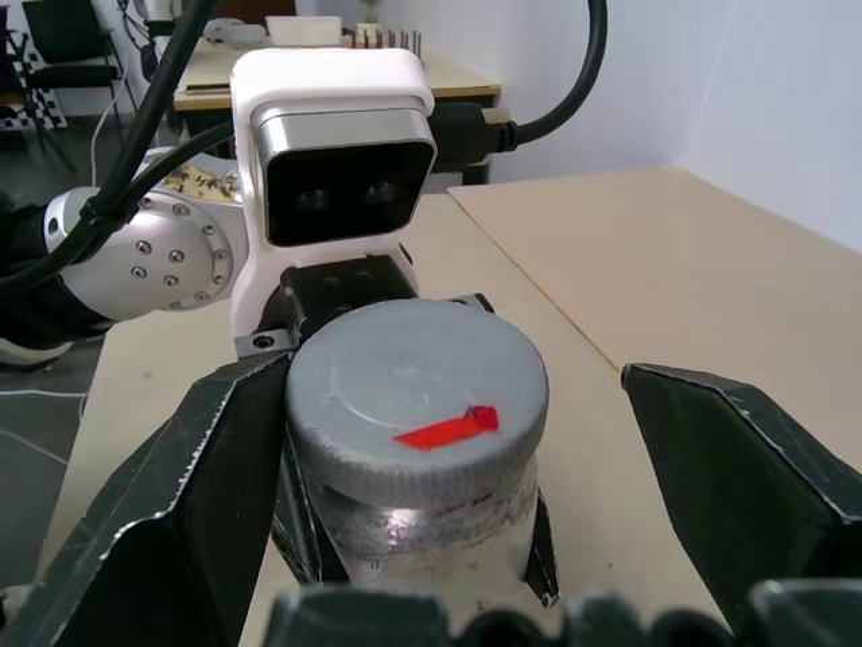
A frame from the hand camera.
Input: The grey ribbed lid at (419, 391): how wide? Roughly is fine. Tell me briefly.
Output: The real-world width of the grey ribbed lid at (419, 391) is close to 0.04 m.
